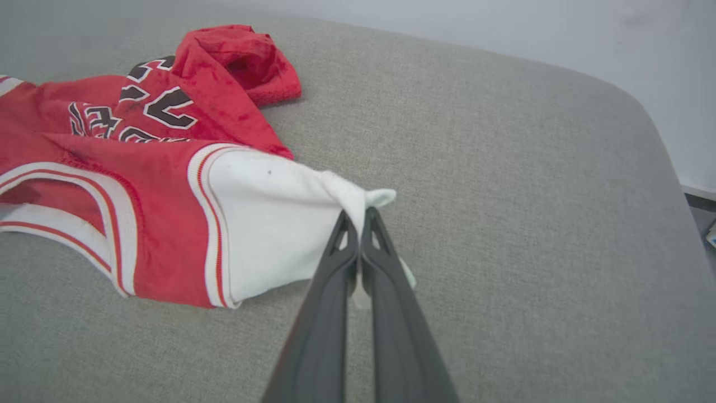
front-most of the spot at (495, 34), the spot at (62, 64): spot at (62, 64)
camera proximity the spot at (122, 74) vs the spot at (489, 325): spot at (489, 325)
estimated depth of the spot at (641, 328) (mm): 191
distance from camera to the spot at (155, 264) (mm): 176
the spot at (584, 313) distance from viewpoint (mm): 194
